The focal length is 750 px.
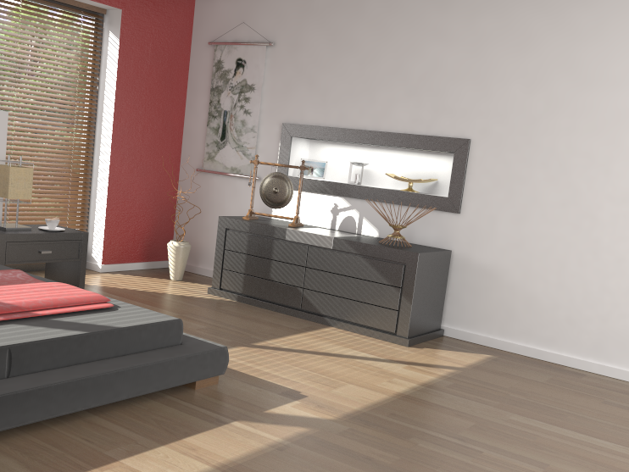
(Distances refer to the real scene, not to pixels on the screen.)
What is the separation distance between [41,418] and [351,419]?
1319 millimetres

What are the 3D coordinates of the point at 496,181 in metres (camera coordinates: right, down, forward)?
(1.21, -0.36, 5.06)

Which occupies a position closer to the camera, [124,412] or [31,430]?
[31,430]

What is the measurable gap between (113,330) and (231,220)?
2.53 metres

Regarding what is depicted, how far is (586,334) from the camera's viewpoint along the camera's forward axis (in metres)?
4.75

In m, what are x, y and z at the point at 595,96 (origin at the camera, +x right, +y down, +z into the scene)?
(1.73, -0.86, 4.70)

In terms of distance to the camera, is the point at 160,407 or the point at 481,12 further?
the point at 481,12

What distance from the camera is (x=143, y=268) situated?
649 cm

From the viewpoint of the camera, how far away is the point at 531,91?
492 cm

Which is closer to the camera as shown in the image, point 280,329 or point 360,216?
point 280,329

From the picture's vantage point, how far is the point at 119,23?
5936mm

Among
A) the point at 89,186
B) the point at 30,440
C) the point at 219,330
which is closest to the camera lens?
the point at 30,440

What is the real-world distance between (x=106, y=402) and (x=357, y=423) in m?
1.08

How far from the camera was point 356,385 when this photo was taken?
3.85m

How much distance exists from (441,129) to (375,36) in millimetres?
885

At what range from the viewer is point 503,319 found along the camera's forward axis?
5053 mm

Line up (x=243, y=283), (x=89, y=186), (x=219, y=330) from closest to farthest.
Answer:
(x=219, y=330)
(x=243, y=283)
(x=89, y=186)

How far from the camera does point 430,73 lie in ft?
17.5

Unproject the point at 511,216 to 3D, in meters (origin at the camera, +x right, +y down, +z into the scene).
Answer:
(1.30, -0.13, 5.01)

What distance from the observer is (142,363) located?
124 inches

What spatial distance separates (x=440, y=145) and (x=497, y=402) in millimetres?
2048

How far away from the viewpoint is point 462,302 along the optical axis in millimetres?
5213

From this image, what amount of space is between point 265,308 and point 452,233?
143 centimetres
